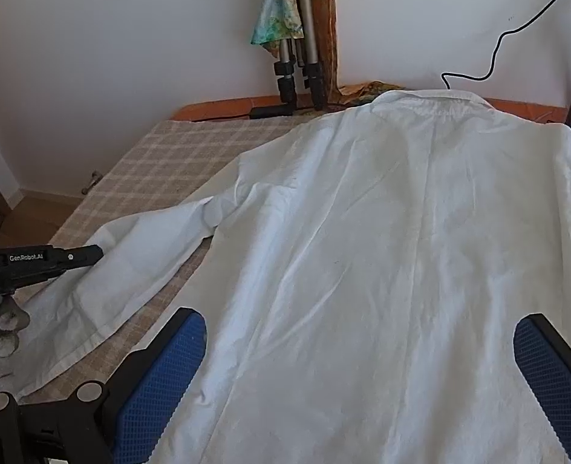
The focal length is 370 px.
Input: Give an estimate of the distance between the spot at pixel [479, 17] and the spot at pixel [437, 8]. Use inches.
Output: roughly 2.3in
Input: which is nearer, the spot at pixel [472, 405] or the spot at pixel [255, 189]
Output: the spot at pixel [472, 405]
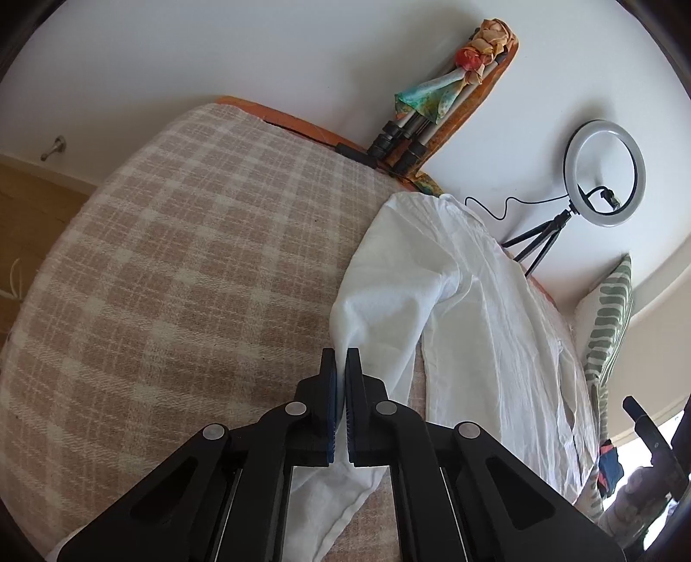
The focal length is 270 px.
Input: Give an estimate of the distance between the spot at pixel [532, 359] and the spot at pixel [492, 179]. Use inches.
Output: roughly 13.8in
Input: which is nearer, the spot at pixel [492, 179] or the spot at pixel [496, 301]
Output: the spot at pixel [496, 301]
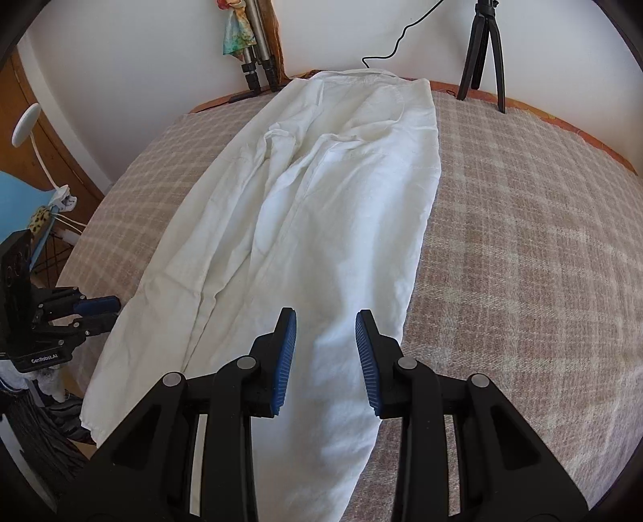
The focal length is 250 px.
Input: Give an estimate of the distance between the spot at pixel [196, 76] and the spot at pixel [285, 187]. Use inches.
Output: roughly 22.3in
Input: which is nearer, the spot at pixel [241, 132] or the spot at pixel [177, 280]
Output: the spot at pixel [177, 280]
